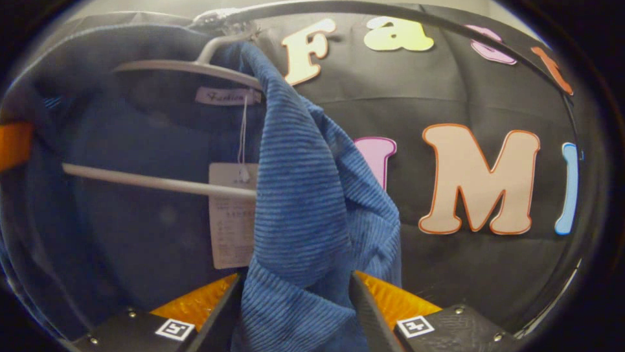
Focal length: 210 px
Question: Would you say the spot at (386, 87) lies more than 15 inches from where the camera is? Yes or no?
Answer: yes

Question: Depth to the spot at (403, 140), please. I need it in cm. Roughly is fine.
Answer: approx. 47 centimeters

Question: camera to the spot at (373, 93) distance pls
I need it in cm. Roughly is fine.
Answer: approx. 52 centimeters

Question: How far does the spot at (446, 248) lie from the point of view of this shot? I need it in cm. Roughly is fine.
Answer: approx. 40 centimeters

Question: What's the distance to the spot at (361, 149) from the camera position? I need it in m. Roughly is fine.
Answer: approx. 0.52 meters

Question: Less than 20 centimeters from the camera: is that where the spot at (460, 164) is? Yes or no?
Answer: no

